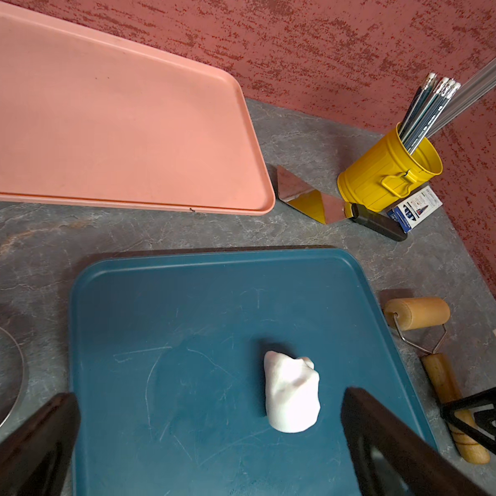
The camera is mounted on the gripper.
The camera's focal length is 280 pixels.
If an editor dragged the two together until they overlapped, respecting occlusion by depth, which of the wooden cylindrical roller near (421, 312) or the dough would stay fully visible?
the dough

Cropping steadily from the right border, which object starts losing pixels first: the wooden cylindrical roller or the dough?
the wooden cylindrical roller

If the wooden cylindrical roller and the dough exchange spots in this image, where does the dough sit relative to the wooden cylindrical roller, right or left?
right

